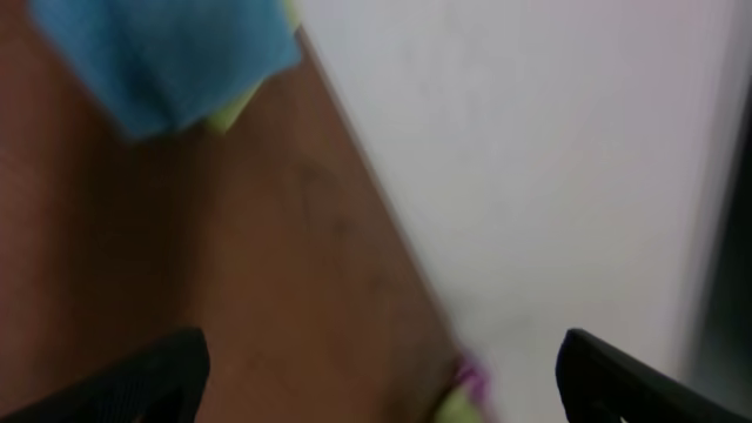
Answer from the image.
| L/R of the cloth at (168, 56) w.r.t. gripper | Left. |
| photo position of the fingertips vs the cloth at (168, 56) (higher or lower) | Lower. |
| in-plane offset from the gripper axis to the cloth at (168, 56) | Left: 15.1 cm, up: 5.3 cm. |
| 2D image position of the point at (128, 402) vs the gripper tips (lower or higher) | Lower. |
